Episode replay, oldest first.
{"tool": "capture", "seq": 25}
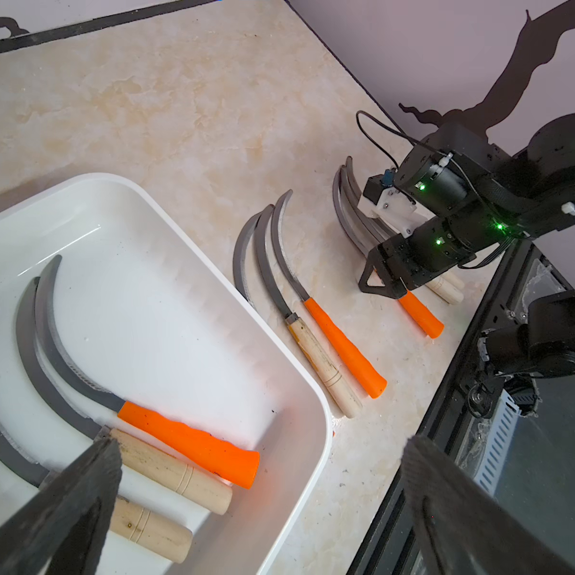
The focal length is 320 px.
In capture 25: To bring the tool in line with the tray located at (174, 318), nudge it left.
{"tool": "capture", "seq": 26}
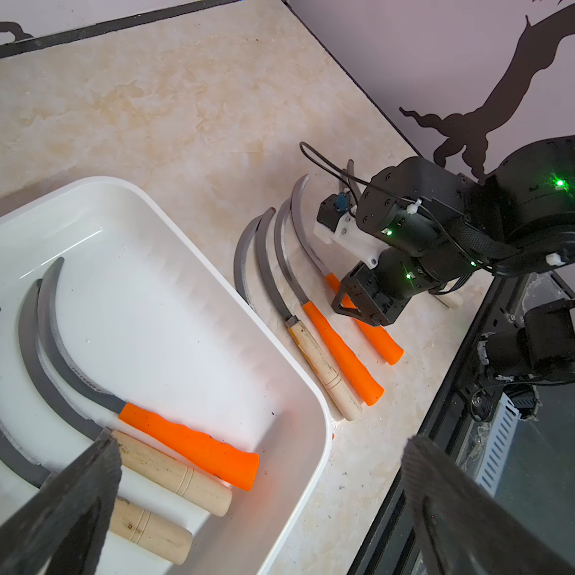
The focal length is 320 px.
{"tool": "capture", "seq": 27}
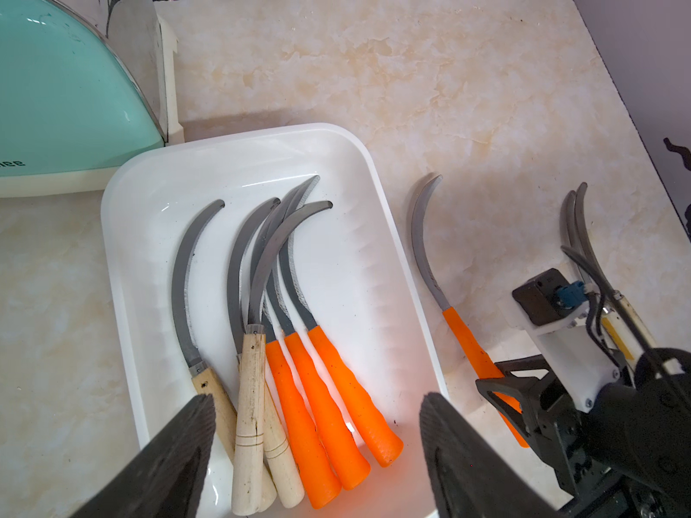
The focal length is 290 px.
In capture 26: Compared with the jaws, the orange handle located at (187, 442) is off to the left.
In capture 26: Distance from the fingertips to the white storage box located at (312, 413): 0.26 m.
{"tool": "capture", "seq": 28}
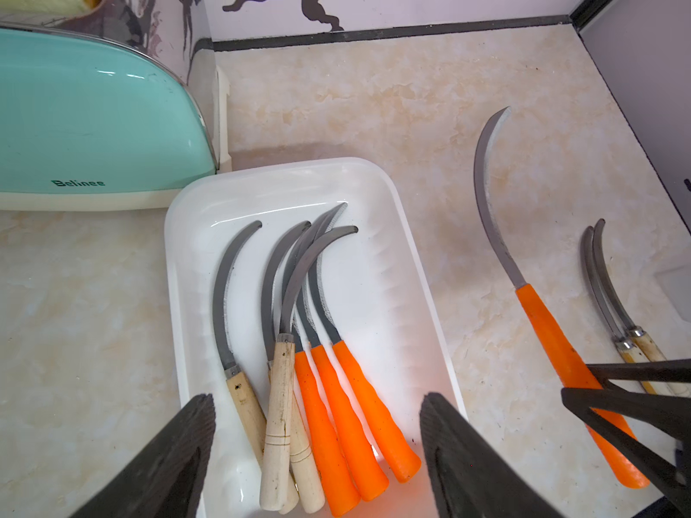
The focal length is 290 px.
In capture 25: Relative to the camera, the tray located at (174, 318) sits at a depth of 0.36 m.
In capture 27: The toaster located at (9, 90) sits 0.25 m from the gripper's fingertips.
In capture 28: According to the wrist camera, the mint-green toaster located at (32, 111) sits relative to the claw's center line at 0.08 m up.
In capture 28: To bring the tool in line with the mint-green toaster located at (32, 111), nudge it left.
